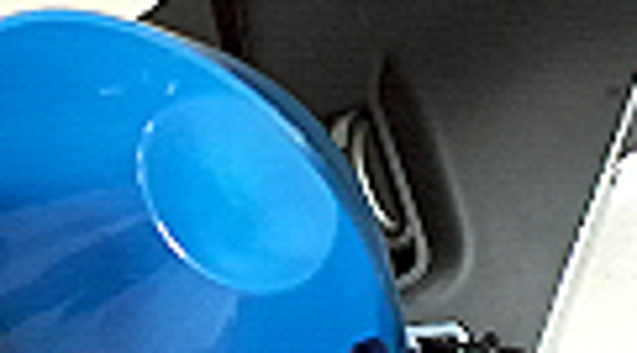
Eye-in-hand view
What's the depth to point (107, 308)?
Roughly 20.4cm.

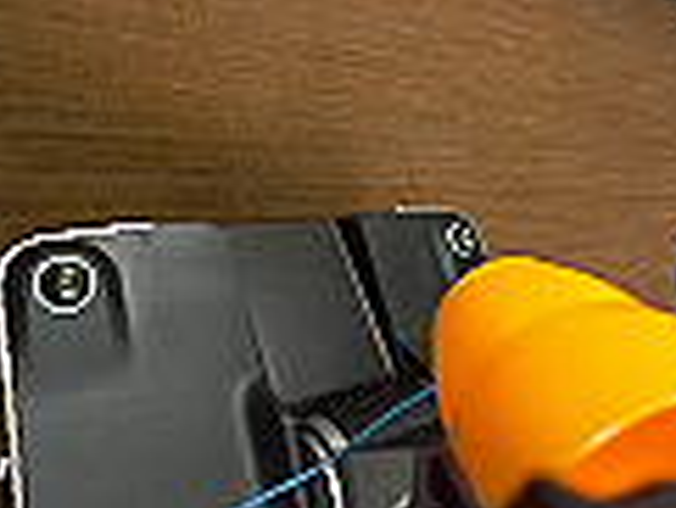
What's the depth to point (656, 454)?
Roughly 14.0cm.

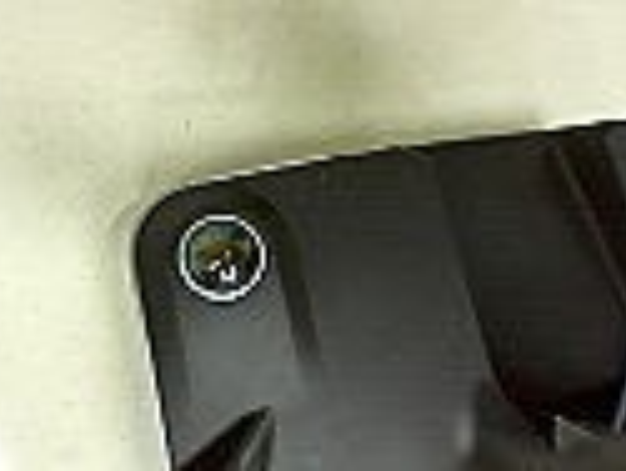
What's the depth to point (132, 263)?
Roughly 27.8cm.

